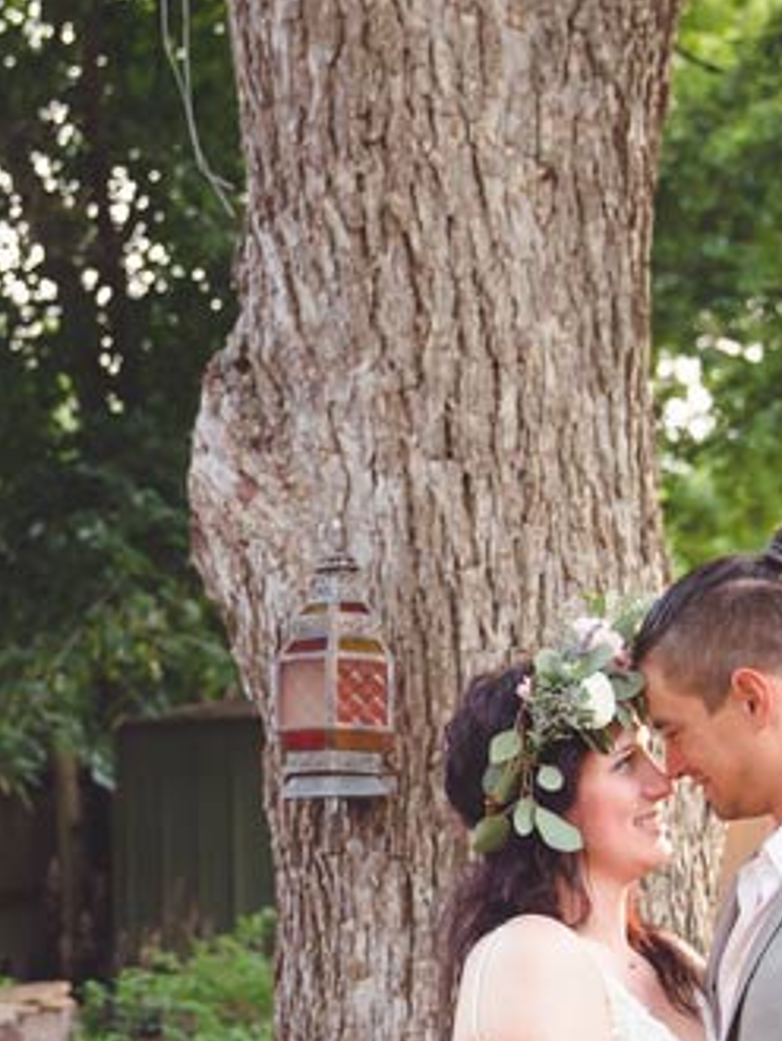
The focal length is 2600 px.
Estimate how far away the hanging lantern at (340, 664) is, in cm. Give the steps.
Edge pixels: (337, 559), (336, 800)
Real span ≈ 36.3 cm
Span in pixels = sqrt((337 - 336)^2 + (800 - 559)^2) = 241 px
Distance from the camera = focal length * real span / span in pixels = 2600 * 36.3 / 241 = 391.6 cm
